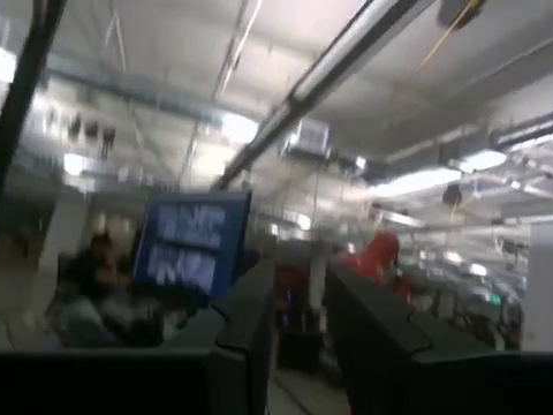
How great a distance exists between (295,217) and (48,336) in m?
3.694

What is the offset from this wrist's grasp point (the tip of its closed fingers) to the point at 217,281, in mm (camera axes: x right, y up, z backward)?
(-204, -225, -1112)

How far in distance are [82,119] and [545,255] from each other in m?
5.242

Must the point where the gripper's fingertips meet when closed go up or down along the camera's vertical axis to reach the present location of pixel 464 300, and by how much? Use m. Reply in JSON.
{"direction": "down", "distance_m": 1.084}

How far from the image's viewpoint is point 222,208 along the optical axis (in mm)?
1307

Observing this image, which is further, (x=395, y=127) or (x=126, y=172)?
(x=126, y=172)

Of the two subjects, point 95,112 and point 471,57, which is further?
point 95,112

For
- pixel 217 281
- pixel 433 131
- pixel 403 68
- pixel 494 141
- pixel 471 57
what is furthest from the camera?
pixel 433 131

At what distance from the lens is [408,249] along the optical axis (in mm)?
4983

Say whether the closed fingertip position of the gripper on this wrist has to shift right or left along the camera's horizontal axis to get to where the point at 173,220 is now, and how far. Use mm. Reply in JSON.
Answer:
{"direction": "left", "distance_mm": 422}

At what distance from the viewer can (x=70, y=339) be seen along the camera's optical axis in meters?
1.167

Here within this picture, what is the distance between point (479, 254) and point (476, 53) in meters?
2.879

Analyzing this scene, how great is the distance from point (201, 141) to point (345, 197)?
197.4cm

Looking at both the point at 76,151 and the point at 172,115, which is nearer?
the point at 172,115

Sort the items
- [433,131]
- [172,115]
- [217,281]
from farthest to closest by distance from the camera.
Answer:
[172,115], [433,131], [217,281]

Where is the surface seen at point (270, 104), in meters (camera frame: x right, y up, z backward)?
(-0.066, 0.988, -3.580)

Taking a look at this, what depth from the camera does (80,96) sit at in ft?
12.816

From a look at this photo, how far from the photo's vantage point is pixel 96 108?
13.505 feet

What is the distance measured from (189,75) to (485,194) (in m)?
3.192

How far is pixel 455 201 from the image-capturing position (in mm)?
4183

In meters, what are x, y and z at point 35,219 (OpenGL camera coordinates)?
(-2.657, -0.132, -3.983)

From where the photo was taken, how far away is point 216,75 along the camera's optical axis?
3348 mm

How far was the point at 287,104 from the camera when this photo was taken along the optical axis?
3.277 meters

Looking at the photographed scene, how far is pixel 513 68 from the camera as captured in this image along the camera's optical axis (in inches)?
100.95

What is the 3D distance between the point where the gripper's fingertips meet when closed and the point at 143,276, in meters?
1.530

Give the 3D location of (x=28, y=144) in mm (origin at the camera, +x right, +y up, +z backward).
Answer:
(-2817, 712, -4104)

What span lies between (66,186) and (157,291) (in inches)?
134.57
